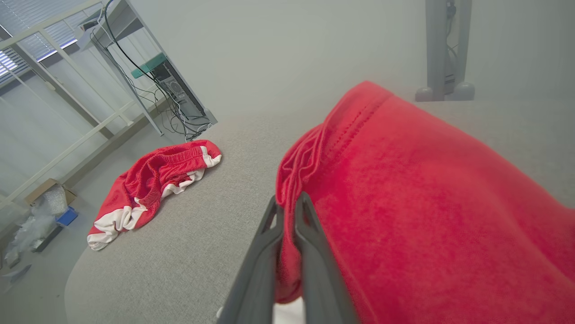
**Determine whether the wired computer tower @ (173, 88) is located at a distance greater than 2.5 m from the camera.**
nope

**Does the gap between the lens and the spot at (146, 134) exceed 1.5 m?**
yep

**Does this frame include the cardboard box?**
yep

